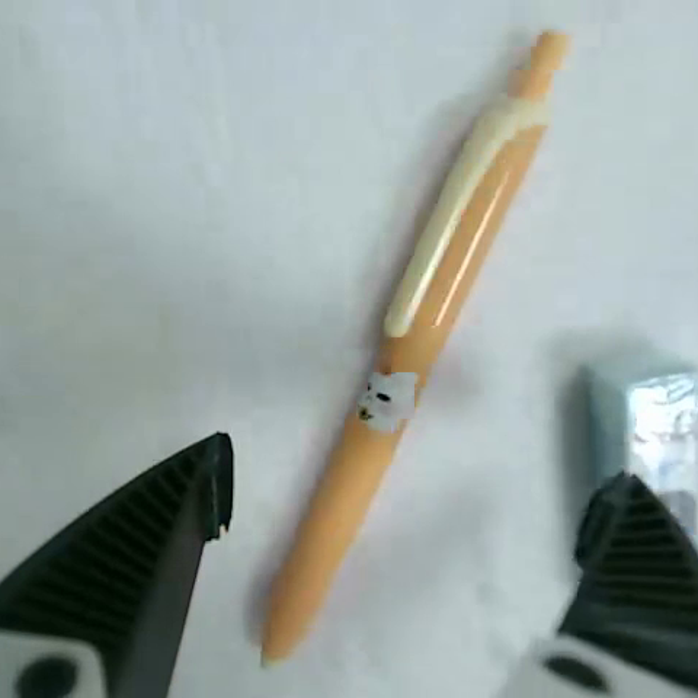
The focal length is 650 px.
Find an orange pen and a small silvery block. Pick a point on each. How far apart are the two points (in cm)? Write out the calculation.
Orange pen: at (425, 333), depth ≈ 14.8 cm
Small silvery block: at (644, 416), depth ≈ 14.8 cm
Offset across the image ≈ 5.2 cm
Depth offset = 14.8 - 14.8 = 0.0 cm
Distance = sqrt(offset across the image^2 + depth offset^2) = sqrt(5.2^2 + 0.0^2) = 5.2 cm
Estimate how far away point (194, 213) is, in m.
0.14
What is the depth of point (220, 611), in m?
0.18
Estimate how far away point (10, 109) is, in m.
0.14
